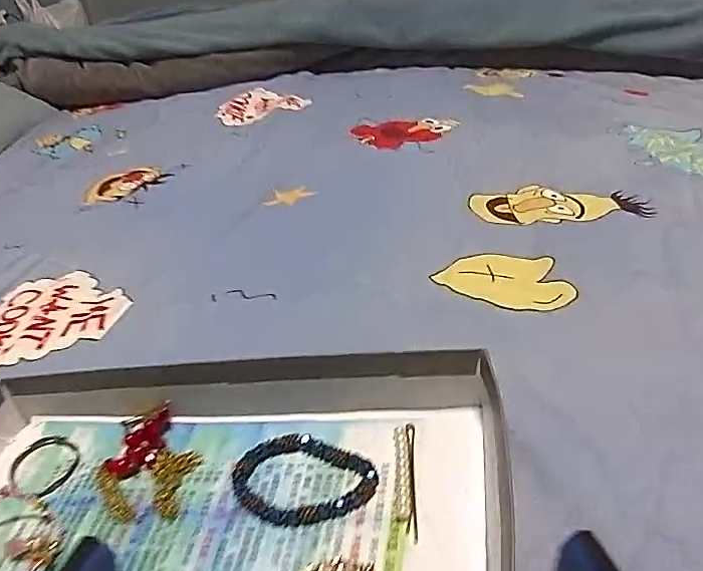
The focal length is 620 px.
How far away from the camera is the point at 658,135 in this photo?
0.66 metres

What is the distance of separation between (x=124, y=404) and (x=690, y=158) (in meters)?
0.60

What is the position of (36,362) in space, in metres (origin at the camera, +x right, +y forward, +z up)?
(-0.229, 0.407, -0.050)

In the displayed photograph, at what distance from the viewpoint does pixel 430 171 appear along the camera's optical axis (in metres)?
0.61

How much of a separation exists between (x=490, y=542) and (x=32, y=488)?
0.24m

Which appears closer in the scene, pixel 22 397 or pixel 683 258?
pixel 22 397

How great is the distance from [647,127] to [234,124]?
558 mm

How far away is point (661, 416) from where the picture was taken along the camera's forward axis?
0.28 metres

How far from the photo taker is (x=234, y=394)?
31.7 centimetres

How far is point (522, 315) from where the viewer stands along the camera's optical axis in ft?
1.21

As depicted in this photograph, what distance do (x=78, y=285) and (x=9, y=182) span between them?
43.7 centimetres

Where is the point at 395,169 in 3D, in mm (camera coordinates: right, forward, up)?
(45, 636, 122)

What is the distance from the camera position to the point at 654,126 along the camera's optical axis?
68.9 centimetres

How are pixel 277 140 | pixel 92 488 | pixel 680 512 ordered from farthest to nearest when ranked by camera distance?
pixel 277 140 > pixel 92 488 > pixel 680 512

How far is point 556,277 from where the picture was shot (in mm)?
406

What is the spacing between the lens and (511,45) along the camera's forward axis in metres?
1.03

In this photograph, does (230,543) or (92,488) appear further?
(92,488)

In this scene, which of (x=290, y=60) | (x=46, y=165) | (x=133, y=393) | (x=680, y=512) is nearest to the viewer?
(x=680, y=512)

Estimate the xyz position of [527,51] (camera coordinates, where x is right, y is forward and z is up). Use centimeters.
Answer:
(31.2, 102.2, 42.6)

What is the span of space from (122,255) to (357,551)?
403mm

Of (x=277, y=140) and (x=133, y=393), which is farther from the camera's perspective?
(x=277, y=140)

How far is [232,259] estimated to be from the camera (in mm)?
503

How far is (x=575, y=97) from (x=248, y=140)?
18.34 inches
